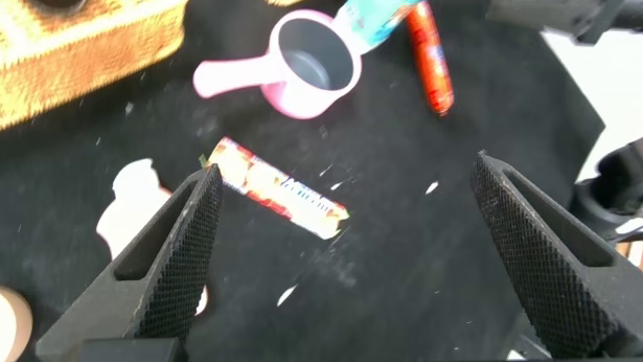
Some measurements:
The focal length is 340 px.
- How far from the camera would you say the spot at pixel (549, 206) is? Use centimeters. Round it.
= 9
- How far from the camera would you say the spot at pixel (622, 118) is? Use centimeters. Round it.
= 66
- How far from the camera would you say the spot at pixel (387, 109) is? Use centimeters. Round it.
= 40
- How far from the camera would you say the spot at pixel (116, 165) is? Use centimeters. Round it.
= 25
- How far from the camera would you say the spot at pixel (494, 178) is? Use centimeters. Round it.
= 10
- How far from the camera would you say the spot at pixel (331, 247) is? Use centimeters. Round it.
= 31
